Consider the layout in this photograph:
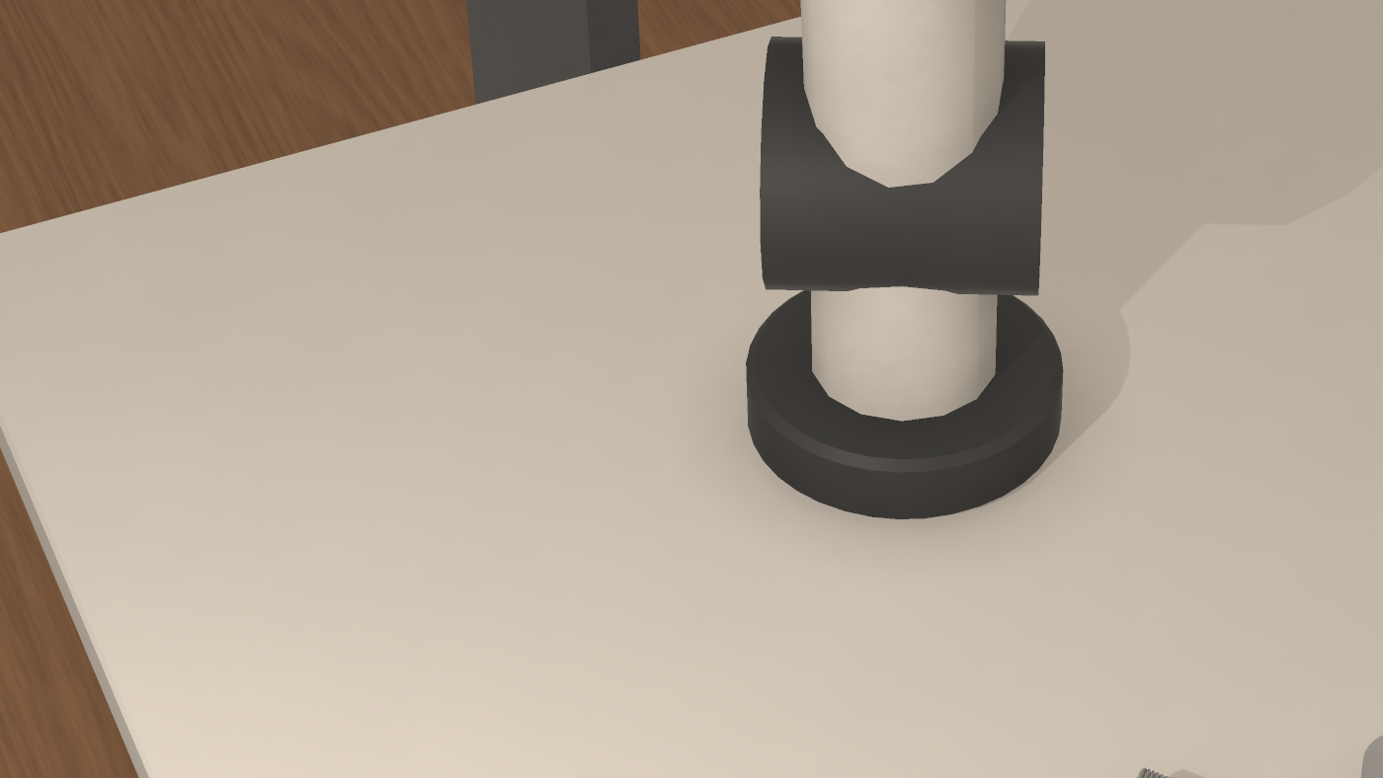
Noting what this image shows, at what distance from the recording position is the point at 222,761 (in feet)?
5.044

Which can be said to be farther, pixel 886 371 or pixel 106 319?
pixel 106 319

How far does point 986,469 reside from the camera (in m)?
1.620

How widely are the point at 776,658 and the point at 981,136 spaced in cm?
23.3

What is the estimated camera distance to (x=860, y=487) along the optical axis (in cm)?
162.0

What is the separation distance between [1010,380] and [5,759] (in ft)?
3.976

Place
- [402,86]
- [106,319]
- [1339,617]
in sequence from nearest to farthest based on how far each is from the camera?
[1339,617] < [106,319] < [402,86]

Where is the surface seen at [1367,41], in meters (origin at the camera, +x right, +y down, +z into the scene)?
(0.339, -0.174, 1.888)

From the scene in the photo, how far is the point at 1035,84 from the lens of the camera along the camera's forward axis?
1.544 m

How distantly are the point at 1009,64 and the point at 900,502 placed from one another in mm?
199

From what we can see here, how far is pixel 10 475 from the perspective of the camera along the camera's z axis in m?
2.881

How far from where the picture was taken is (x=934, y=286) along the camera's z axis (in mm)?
1578

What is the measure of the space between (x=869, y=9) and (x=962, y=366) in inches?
8.55

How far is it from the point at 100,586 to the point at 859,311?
0.347m

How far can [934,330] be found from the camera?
5.245 ft

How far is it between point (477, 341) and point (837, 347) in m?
0.197

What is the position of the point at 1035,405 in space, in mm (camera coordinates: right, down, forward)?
(149, 7, 1634)

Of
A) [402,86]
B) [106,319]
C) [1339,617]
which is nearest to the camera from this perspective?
[1339,617]

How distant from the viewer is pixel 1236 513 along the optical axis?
1.629m

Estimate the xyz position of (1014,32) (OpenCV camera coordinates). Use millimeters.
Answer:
(163, -180, 1905)

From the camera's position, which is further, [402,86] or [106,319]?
[402,86]

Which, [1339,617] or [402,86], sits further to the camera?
[402,86]

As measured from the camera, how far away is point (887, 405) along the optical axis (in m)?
1.626
